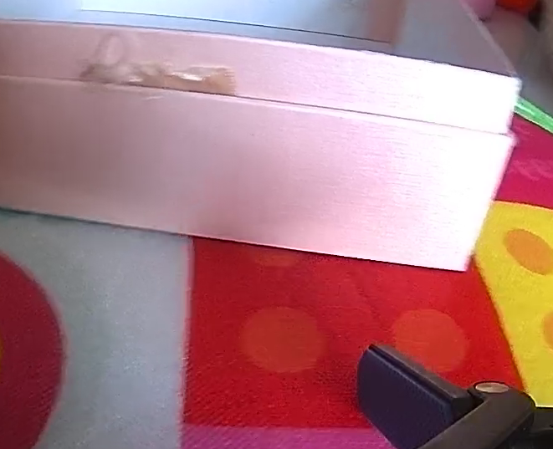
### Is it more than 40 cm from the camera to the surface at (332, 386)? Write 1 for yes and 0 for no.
0

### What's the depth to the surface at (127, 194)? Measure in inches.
7.6 in

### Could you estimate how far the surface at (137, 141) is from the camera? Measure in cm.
18.1 cm

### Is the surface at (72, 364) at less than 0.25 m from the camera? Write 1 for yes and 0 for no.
1

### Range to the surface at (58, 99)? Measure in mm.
173 mm

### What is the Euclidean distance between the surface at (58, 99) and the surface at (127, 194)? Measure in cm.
3.7 cm

